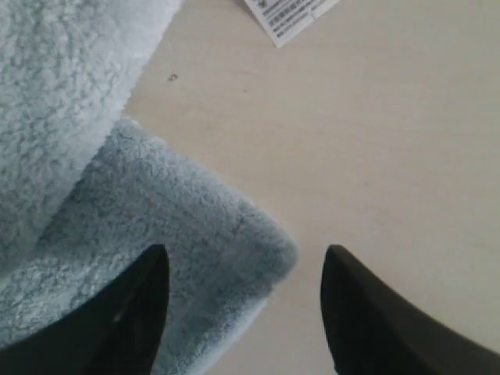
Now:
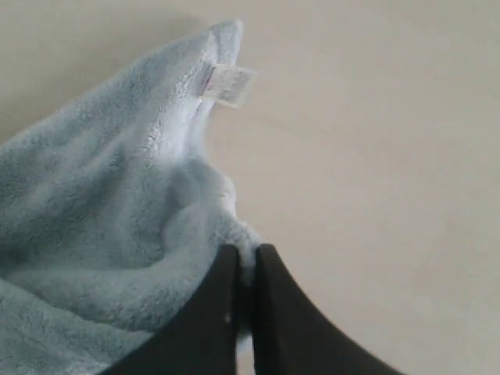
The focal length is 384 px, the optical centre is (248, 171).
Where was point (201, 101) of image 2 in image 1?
out of view
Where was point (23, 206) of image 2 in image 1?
out of view
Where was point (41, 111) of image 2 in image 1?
out of view
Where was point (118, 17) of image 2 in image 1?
out of view
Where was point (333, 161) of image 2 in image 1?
out of view
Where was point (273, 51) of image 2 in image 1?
out of view
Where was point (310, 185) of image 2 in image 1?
out of view
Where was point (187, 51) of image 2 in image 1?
out of view
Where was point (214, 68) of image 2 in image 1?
out of view
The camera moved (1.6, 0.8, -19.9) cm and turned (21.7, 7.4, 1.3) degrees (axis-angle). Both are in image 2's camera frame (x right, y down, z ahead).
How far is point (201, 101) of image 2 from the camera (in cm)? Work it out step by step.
In image 1: out of view, so can't triangulate
Depth ≈ 32.2 cm
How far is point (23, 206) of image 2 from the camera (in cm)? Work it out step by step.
In image 1: out of view, so can't triangulate
Depth ≈ 27.7 cm
